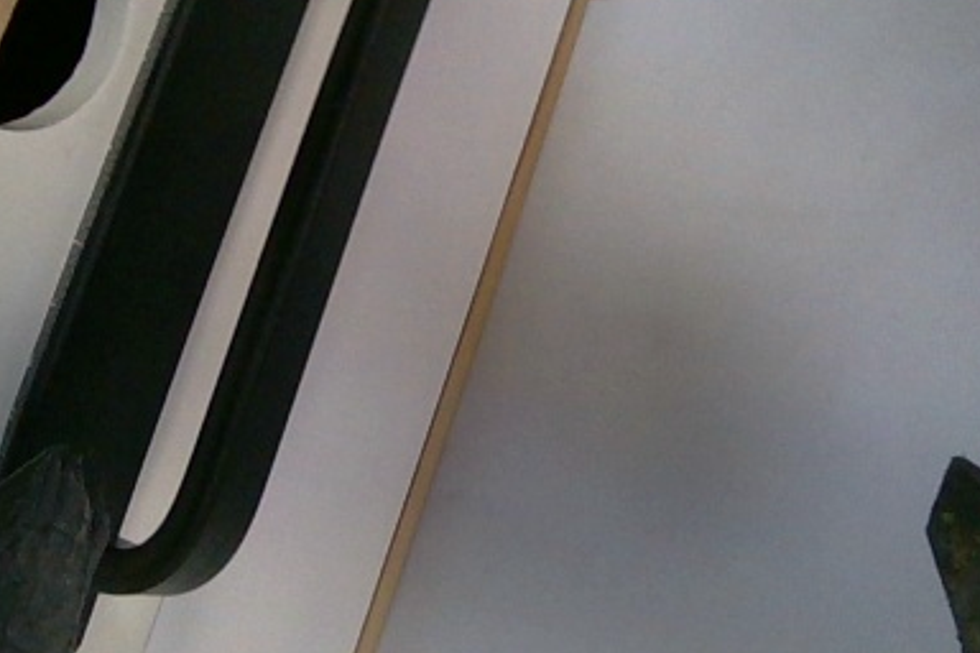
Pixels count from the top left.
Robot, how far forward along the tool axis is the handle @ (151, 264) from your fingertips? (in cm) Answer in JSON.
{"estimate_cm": 6.4}
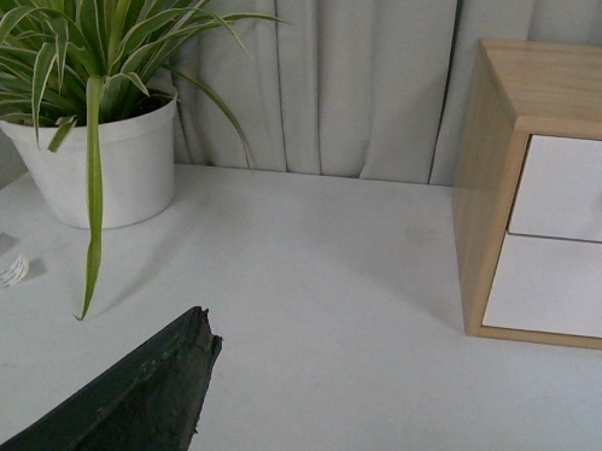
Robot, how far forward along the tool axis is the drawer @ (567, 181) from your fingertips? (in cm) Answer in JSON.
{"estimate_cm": 23.6}
